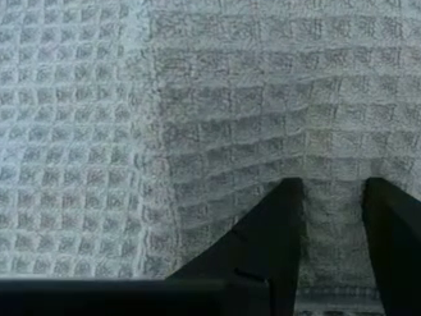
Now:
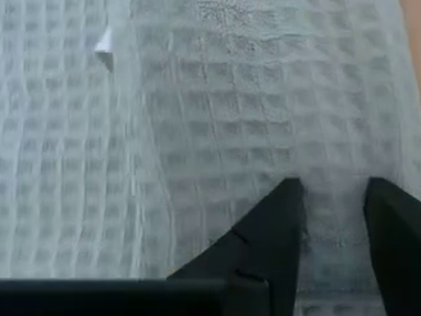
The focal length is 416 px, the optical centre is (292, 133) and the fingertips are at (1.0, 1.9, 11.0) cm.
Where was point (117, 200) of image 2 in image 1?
[117, 211]
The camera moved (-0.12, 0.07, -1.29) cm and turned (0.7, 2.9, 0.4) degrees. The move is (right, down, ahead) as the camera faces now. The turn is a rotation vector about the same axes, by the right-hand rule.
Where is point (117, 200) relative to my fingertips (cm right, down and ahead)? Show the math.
In image 1: (117, 211)
Lens distortion: small
With the camera's turn undone = (117, 211) rotated by (-0.7, -2.9, -0.4) degrees = (92, 219)
Disparity in x = 92 - 117 = -25 px
Pixels from centre = 92 - 292 = -200 px
Depth = (focal length · move right - pixels from centre · move ahead) / disparity = (416 · (-0.12) - (-200) · (-1.29)) / (-25) = (-49.92 - 258) / (-25) = -307.92 / (-25) = 12.3 cm
Right of the camera = (x - centre x) · depth / focal length = (117 - 292) · 12.3 / 416 = -5.2 cm
Down from the camera = (y - centre y) · depth / focal length = (200 - 133) · 12.3 / 416 = 2.0 cm
Offset = (right, down, depth) - fingertips = (-5.2, 2.0, 12.3) - (1.0, 1.9, 11.0) = (-6.2, 0.1, 1.3) cm
Would closing now pinch that exact spot? no
